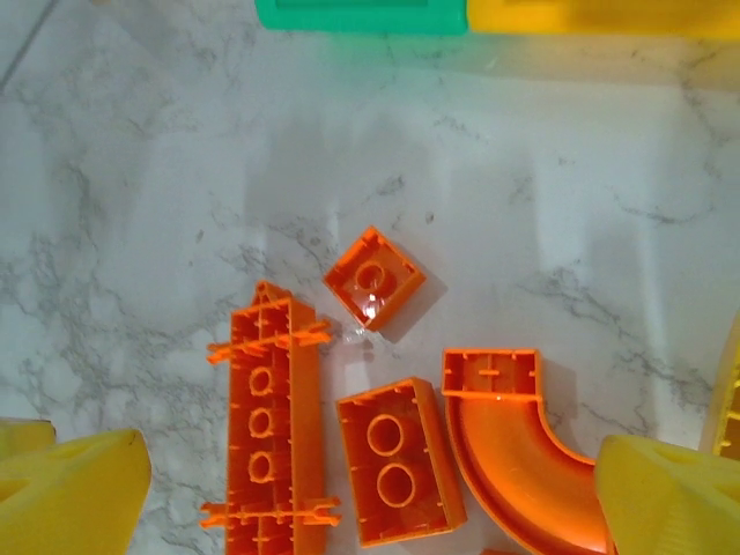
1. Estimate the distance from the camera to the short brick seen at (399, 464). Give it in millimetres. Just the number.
146
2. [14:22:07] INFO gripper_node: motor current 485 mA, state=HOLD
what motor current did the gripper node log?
485 mA
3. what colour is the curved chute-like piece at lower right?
The curved piece is orange.
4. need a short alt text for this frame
Upturned plastic toy building pieces on a marbled surface, seen between two yellow gripper fingers.
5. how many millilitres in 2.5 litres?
2.5 litres is 2500 millilitres.
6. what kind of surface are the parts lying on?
White and grey marble-look surface
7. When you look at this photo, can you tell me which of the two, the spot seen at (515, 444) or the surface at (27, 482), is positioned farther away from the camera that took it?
spot seen at (515, 444)
